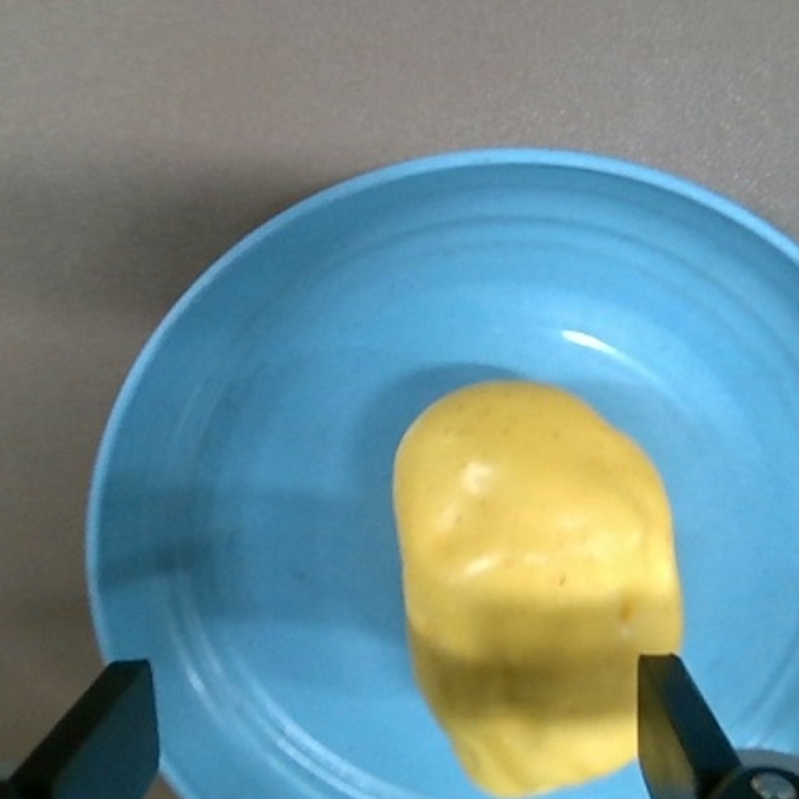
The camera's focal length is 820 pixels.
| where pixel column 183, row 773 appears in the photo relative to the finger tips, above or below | below |
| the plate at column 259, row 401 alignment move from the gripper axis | 3.5 centimeters to the left and 5.1 centimeters up |
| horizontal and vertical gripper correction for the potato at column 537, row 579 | 2.7 centimeters to the right and 2.2 centimeters up |
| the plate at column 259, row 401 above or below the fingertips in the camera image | above |
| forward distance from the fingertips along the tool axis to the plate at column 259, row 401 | 3.8 centimeters |
